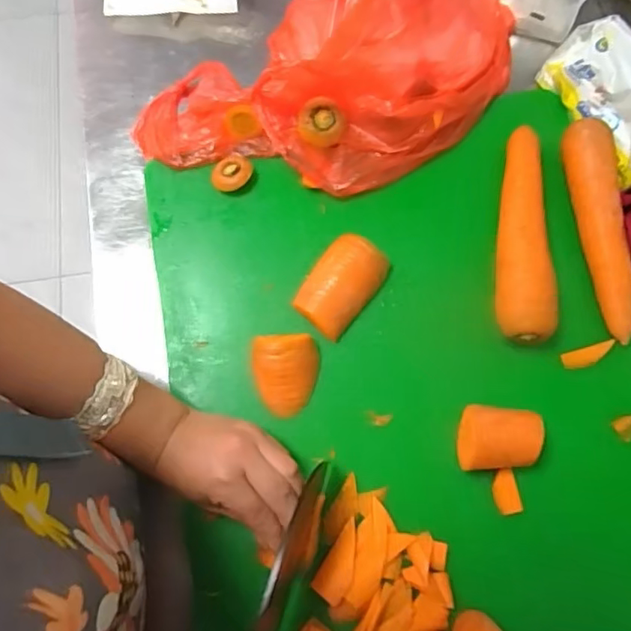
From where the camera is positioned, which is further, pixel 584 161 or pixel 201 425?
pixel 584 161

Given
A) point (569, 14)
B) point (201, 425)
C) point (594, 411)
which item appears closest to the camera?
point (201, 425)

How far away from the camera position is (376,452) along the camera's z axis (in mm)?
454

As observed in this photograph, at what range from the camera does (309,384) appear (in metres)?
0.459

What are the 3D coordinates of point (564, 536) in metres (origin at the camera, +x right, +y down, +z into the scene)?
(0.196, 0.173, 0.453)

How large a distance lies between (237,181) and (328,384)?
199 mm

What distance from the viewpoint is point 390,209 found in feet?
1.668

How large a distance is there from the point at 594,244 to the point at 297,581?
360 millimetres

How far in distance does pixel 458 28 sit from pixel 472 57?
1.16 inches

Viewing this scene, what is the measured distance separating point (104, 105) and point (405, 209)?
1.047 feet

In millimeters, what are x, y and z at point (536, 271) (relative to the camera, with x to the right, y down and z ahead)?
(175, -35, 441)

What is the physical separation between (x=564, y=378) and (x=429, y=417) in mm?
118

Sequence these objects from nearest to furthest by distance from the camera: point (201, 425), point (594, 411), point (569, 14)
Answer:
point (201, 425) → point (594, 411) → point (569, 14)

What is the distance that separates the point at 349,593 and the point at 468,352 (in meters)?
0.207

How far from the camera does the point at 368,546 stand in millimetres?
434

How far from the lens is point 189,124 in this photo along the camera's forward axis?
0.533 metres

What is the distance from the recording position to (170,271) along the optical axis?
1.624 ft

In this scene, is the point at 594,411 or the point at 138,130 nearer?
the point at 594,411

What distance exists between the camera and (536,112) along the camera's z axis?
1.684 feet

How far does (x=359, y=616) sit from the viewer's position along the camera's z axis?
0.423 meters

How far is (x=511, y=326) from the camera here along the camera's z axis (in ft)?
1.451

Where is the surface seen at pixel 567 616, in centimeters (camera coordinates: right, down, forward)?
(19.3, 23.0, 44.7)

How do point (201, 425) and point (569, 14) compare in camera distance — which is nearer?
point (201, 425)
